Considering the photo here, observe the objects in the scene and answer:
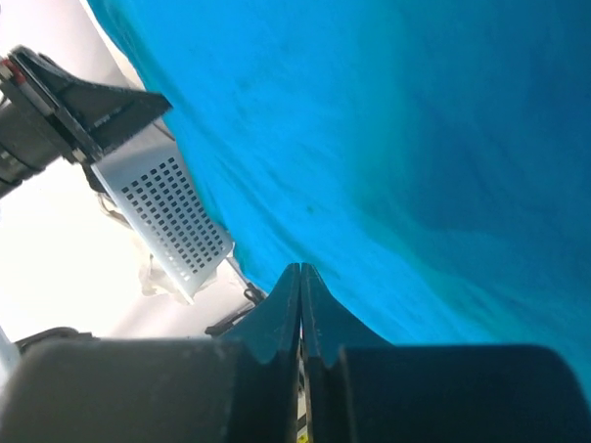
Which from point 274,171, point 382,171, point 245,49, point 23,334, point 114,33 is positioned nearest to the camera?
point 382,171

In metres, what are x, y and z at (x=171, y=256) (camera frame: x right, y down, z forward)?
(-0.166, 0.047, 0.514)

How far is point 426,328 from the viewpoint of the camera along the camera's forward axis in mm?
164

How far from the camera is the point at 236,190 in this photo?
1.127ft

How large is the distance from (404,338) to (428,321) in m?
0.038

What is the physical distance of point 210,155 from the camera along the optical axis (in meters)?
0.354

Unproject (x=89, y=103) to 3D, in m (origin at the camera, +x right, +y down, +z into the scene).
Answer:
(-0.179, -0.103, 0.332)

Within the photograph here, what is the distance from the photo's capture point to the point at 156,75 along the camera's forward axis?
0.369 meters

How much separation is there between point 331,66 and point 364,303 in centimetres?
13.6

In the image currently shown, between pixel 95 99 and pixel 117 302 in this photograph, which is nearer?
pixel 95 99

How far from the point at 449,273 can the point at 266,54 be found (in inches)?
4.19

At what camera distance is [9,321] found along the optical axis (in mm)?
785

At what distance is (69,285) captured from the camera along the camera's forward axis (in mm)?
821

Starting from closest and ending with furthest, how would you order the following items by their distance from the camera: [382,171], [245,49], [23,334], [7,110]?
[382,171] < [245,49] < [7,110] < [23,334]

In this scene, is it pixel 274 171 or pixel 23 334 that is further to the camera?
pixel 23 334

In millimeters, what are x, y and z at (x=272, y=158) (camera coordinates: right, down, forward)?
(-13, -35, 212)

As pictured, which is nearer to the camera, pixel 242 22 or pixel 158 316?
pixel 242 22

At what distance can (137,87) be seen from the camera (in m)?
0.557

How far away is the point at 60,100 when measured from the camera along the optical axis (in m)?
0.322

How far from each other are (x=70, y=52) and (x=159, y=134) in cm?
29.0

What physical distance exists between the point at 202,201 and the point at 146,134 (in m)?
0.116

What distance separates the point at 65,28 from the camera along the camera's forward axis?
0.625 meters

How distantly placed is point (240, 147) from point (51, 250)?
2.295 feet
